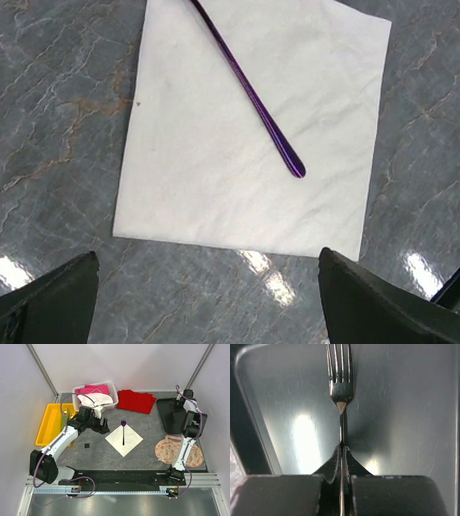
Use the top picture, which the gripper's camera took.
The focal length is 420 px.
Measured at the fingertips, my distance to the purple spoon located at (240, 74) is 19.6 centimetres.
